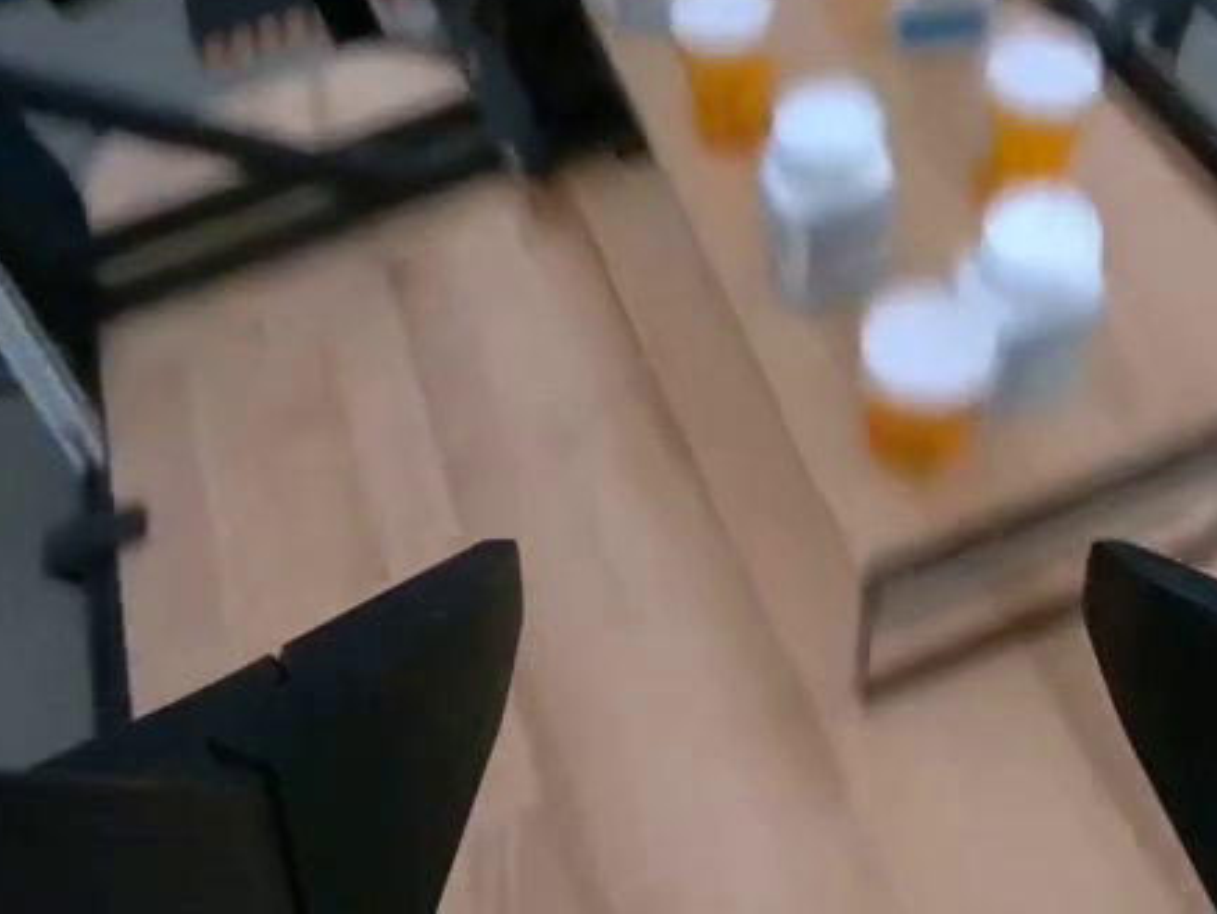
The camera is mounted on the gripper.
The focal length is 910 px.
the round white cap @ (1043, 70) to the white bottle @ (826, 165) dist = 10.7 cm.
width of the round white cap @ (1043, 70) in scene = 4.4 cm.
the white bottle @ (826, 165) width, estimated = 5.1 cm.
